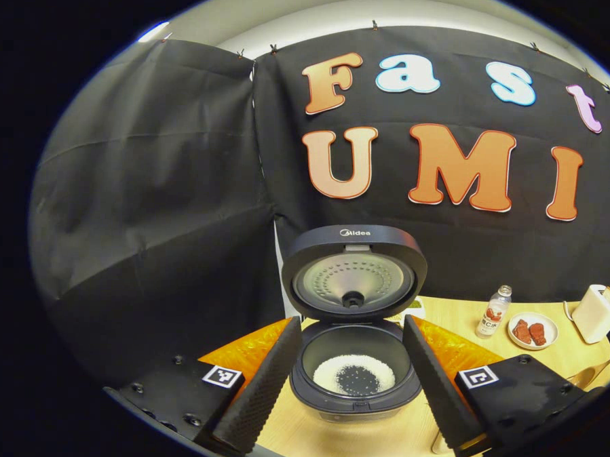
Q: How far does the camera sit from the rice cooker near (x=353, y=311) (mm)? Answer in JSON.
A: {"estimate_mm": 393}
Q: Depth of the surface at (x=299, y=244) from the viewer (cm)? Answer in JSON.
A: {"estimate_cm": 29.5}
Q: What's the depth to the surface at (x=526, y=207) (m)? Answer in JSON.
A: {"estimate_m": 0.387}
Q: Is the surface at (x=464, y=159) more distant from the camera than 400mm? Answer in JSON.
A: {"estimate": true}
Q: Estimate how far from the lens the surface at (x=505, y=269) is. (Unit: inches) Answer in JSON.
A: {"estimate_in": 18.6}
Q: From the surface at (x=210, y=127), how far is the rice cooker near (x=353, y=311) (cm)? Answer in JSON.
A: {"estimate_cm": 91.3}
